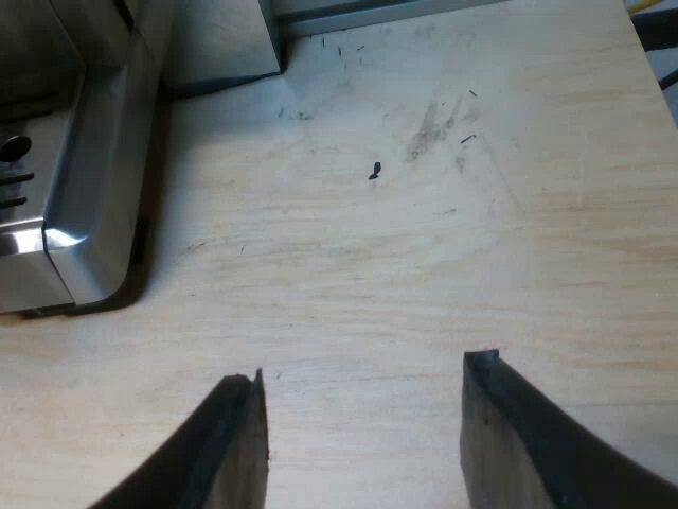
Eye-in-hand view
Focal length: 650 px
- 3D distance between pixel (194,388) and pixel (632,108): 0.273 m.
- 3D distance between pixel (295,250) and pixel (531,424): 0.260 m.
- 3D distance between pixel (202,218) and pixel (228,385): 0.269 m.
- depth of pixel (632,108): 0.354 m.
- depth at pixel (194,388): 0.311 m.
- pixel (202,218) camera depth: 0.370 m.
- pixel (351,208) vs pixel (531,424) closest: Pixel (531,424).
